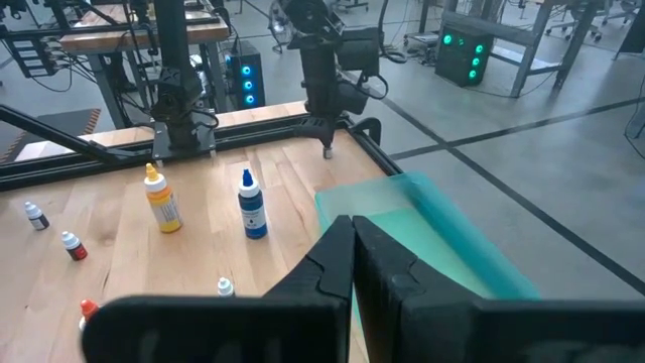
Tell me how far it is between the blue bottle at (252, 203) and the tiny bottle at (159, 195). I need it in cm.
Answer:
About 13.8 centimetres
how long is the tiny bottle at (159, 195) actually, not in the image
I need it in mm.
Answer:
About 113 millimetres
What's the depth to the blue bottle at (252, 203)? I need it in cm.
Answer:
About 46.6 centimetres
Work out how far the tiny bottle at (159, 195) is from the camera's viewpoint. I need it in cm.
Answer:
About 47.4 centimetres
